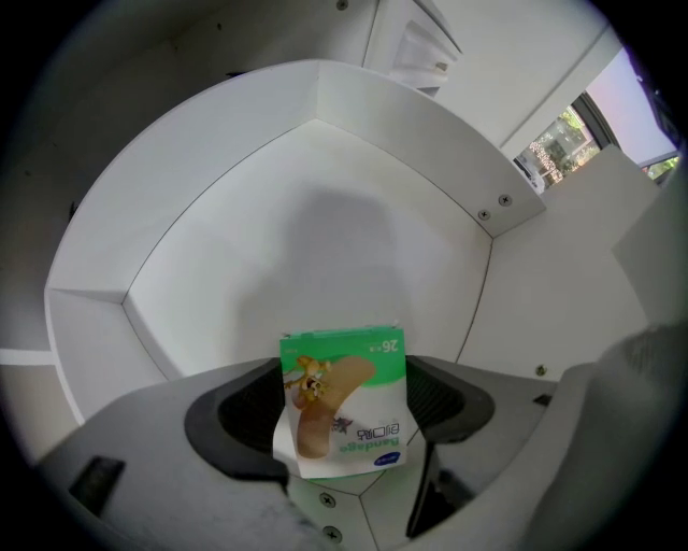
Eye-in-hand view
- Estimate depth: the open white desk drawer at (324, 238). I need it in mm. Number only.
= 120
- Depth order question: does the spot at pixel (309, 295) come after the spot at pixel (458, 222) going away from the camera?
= No.
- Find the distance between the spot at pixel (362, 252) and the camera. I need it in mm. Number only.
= 123
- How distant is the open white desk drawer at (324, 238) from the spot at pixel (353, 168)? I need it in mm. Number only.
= 79
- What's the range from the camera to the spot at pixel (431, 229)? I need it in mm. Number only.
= 138
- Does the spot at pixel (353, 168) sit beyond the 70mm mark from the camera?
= Yes.
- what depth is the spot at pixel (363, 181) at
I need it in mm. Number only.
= 136
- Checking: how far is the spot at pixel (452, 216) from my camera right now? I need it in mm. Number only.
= 146
